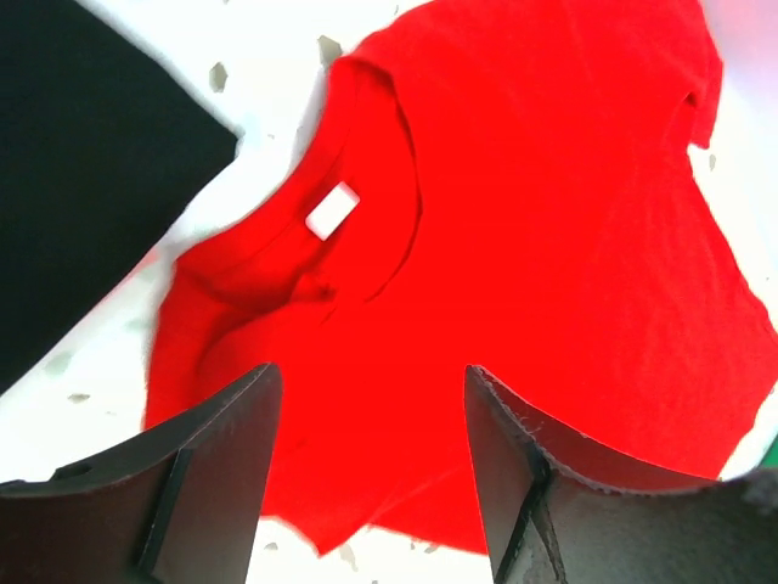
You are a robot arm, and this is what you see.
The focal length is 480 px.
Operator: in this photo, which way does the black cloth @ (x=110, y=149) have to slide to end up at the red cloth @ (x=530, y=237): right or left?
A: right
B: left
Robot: A
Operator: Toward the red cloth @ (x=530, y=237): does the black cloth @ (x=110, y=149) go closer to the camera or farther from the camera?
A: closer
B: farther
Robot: B
